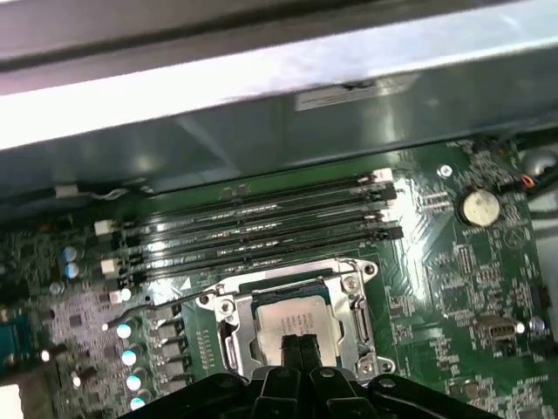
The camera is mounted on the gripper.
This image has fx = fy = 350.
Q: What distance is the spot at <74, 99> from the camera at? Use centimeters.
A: Somewhere near 4.5 centimeters.
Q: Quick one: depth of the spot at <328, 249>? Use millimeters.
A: It's about 194 millimeters away.
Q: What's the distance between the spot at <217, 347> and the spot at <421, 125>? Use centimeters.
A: My estimate is 15.6 centimeters.
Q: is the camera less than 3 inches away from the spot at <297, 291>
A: No
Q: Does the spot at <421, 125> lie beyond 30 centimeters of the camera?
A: No
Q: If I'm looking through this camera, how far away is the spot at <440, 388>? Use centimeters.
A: 19.4 centimeters, roughly.
